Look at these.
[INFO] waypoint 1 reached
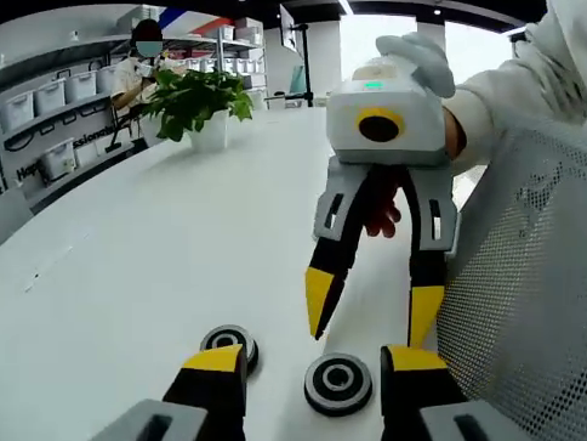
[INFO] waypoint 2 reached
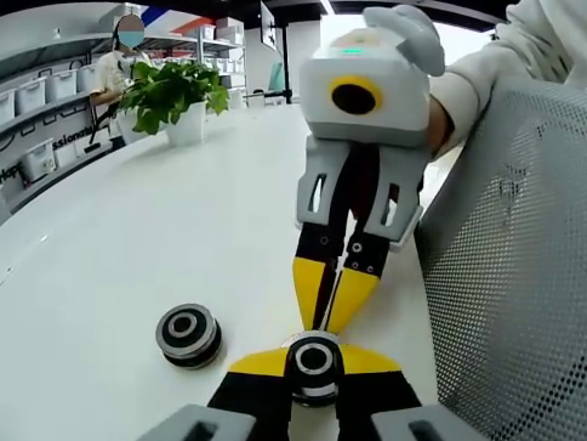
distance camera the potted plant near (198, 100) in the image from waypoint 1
Around 67.3cm.

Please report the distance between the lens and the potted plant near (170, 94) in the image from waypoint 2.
Depth: 62.9cm.

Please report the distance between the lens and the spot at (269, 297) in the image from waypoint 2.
Roughly 18.3cm from the viewpoint.

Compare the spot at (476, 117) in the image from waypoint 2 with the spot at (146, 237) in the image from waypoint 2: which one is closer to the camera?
Pretty sure it's the spot at (476, 117) in the image from waypoint 2.

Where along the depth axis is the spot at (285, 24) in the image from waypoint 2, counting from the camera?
The spot at (285, 24) in the image from waypoint 2 sits about 158.3cm away.

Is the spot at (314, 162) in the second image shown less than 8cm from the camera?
nope

